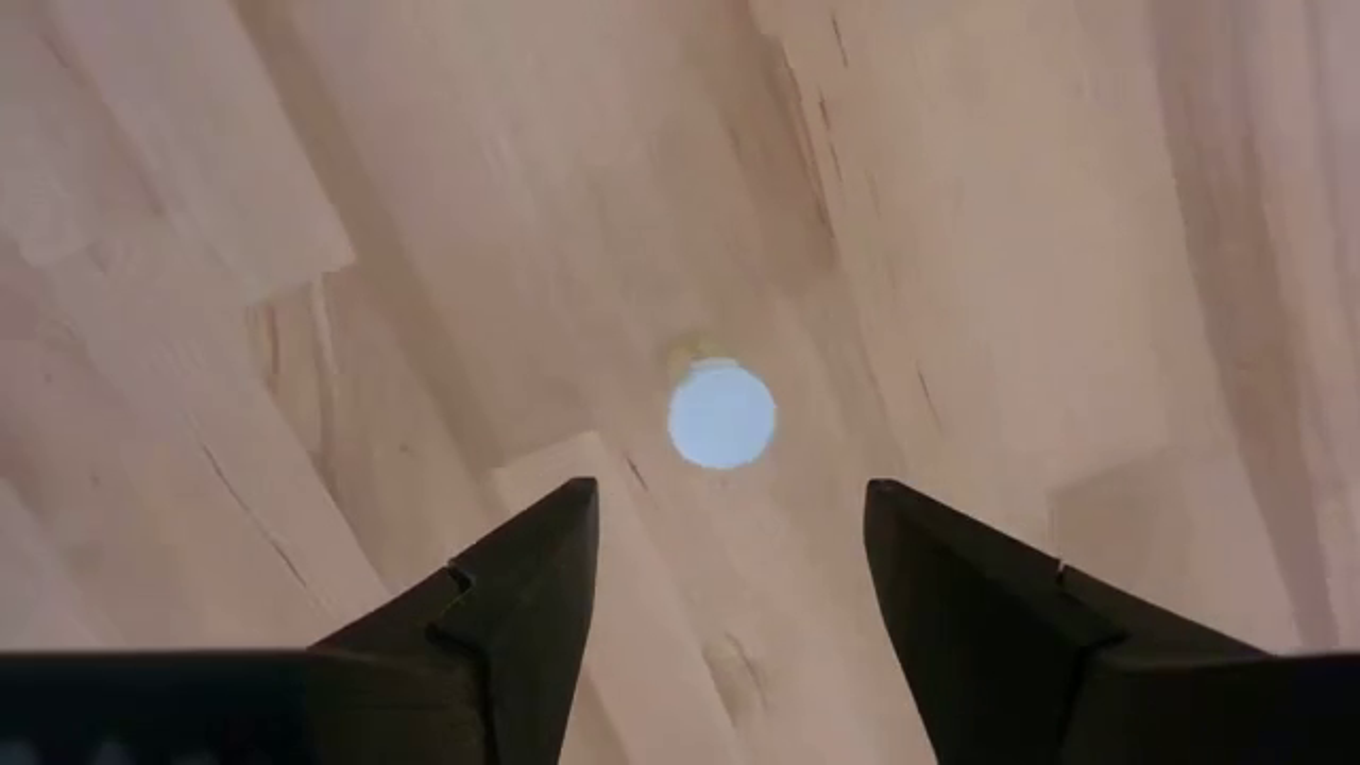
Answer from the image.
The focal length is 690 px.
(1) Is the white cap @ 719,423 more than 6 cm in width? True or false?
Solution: False.
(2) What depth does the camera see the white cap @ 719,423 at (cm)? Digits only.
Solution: 16.7
